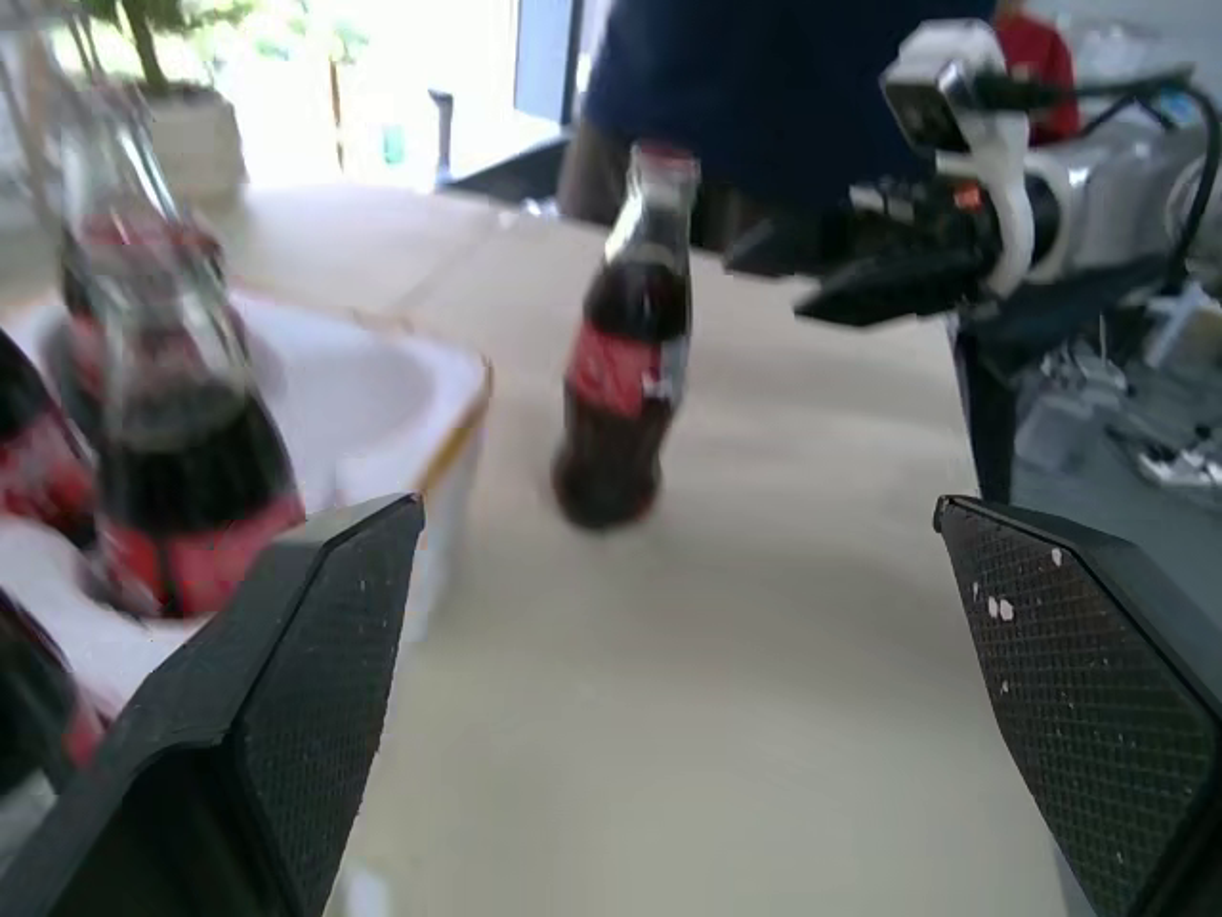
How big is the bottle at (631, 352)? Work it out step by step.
Real span ≈ 17.4 cm
Edges: (588, 528), (681, 154)
Span in pixels = √((681 - 588)² + (528 - 154)²) = 385 px
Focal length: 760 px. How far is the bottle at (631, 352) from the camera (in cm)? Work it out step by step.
Depth = focal length × real span / span in pixels = 760 × 17.4 / 385 = 34.3 cm
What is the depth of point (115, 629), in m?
0.19
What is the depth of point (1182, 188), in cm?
36.0
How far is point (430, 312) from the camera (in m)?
0.53
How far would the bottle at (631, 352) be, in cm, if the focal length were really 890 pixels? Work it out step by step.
Depth = focal length × real span / span in pixels = 890 × 17.4 / 385 = 40.2 cm
